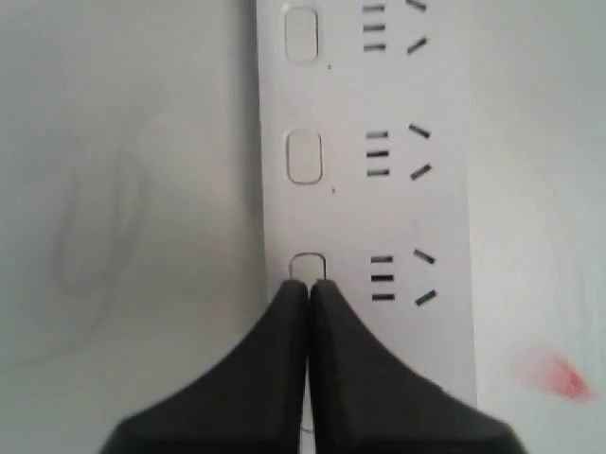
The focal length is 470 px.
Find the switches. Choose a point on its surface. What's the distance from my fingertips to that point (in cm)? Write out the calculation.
Where the fingertips would meet: at (307, 338), depth ≈ 12.0 cm
Switches: at (304, 158), depth ≈ 15.7 cm
Forward = object depth - fingertip depth = 15.7 - 12.0 = 3.7 cm
Right of the fingertips ≈ -0.1 cm
Down from the fingertips ≈ -5.0 cm
Total distance = √(forward² + right² + down²) = √(3.7² + (-0.1)² + (-5.0)²) = 6.2 cm
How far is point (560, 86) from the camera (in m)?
0.180
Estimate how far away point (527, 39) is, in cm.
18.0
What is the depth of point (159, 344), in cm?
19.6
